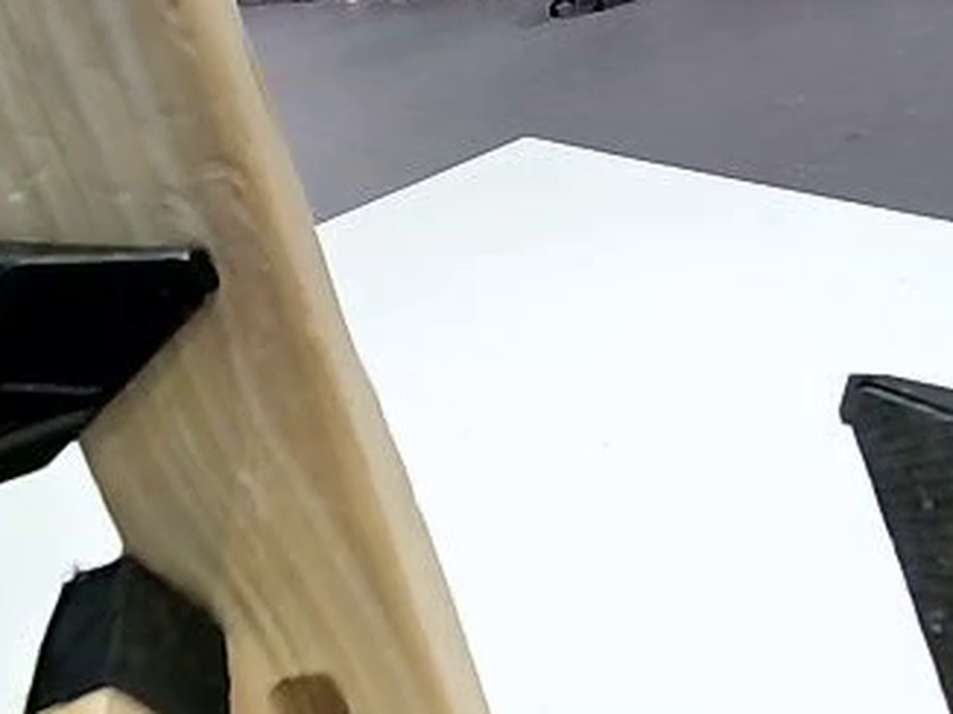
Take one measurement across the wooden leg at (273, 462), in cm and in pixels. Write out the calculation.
Real size ≈ 3.8 cm
Edge pixels: (116, 519), (380, 424)
Apparent size = √((380 − 116)² + (519 − 424)²) = 281 px
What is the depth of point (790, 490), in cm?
33.4
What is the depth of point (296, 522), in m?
0.115
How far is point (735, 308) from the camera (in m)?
0.462
